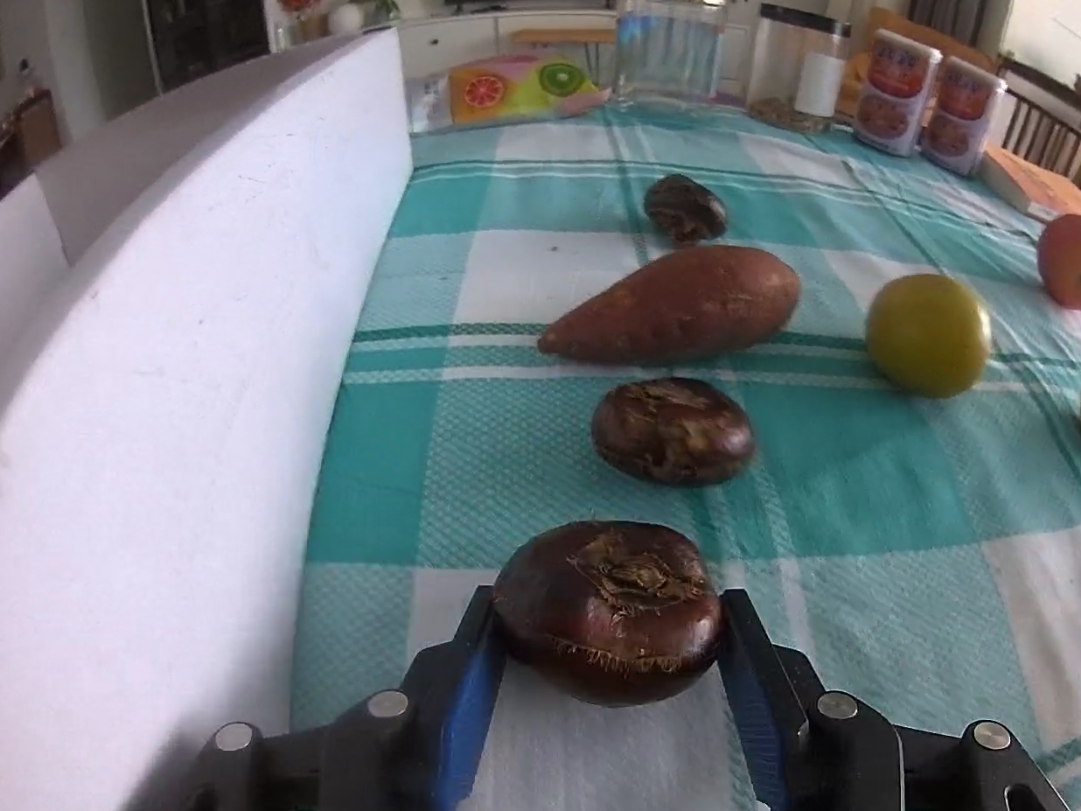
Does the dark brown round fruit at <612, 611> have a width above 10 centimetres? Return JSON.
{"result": false}
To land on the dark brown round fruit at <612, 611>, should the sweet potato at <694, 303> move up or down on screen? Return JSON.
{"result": "down"}
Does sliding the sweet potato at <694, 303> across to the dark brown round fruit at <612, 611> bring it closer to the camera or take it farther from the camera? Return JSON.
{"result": "closer"}
